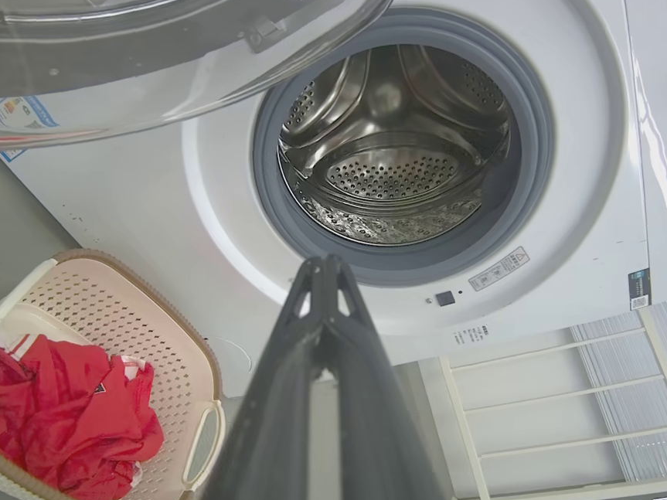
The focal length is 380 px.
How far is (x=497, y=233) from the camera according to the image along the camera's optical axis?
479mm

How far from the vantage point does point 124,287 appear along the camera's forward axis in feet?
1.578

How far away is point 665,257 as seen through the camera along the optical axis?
460 mm

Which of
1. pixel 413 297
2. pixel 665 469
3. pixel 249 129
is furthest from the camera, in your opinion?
pixel 665 469

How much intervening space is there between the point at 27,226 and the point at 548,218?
68.6 cm

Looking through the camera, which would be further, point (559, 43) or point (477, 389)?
point (477, 389)

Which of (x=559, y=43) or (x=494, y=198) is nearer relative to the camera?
(x=559, y=43)

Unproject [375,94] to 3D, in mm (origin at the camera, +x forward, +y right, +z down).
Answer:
(760, 83, -314)

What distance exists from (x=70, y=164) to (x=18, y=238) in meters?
0.130

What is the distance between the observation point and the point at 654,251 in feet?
1.493

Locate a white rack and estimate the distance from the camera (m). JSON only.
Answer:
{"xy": [573, 410], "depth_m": 1.739}

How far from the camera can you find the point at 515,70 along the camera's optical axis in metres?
0.378

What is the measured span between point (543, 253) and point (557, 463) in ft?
5.664

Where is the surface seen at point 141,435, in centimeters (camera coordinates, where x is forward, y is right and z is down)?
(46.4, -23.9, 23.0)

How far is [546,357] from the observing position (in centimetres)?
184.8

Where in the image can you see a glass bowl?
[71, 48]

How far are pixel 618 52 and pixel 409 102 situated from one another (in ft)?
1.493

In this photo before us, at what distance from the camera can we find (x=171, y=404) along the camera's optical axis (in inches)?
21.68

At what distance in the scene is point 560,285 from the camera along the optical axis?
19.35 inches
